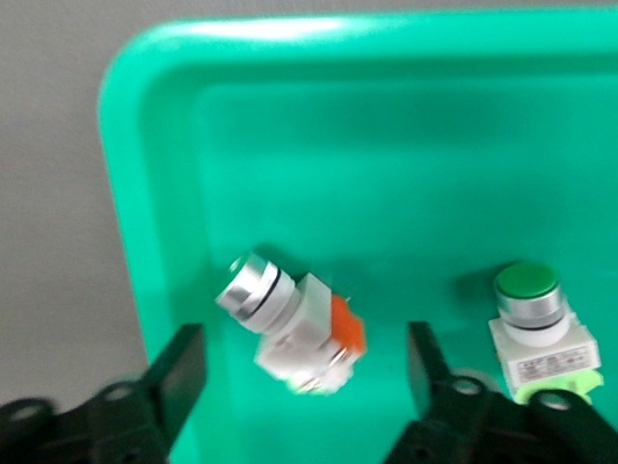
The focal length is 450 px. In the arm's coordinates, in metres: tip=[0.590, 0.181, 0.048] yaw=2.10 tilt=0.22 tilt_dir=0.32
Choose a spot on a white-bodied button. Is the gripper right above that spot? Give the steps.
White-bodied button: pixel (291, 325)
Where the gripper would land: (310, 336)
Offset right in the picture ≈ -0.008 m
Offset up in the picture ≈ 0.002 m
Picture right, in the arm's axes = (cos(yaw), sin(yaw)) = (cos(2.10), sin(2.10)) = (-0.505, 0.863)
Picture up, in the arm's axes = (-sin(yaw), cos(yaw)) = (-0.863, -0.505)
Move = offset right × picture right + offset up × picture up = -0.008 × (-0.505, 0.863) + 0.002 × (-0.863, -0.505) = (0.002, -0.008) m
Goal = tip + move = (0.590, 0.181) + (0.002, -0.008) = (0.592, 0.173) m
Distance to move = √(0.002² + (-0.008)²) = 0.008 m
Lined up (within 0.02 m)? 0.008 < 0.02, so yes
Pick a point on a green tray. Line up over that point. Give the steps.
Green tray: pixel (424, 127)
Where the gripper would land: (310, 336)
Offset right in the picture ≈ 0.047 m
Offset up in the picture ≈ 0.077 m
Picture right, in the arm's axes = (cos(yaw), sin(yaw)) = (cos(2.10), sin(2.10)) = (-0.505, 0.863)
Picture up, in the arm's axes = (-sin(yaw), cos(yaw)) = (-0.863, -0.505)
Move = offset right × picture right + offset up × picture up = 0.047 × (-0.505, 0.863) + 0.077 × (-0.863, -0.505) = (-0.090, 0.002) m
Goal = tip + move = (0.590, 0.181) + (-0.090, 0.002) = (0.500, 0.183) m
Distance to move = √((-0.090)² + 0.002²) = 0.090 m
Lined up before the move (within 0.02 m)? 0.090 ≥ 0.02, so no
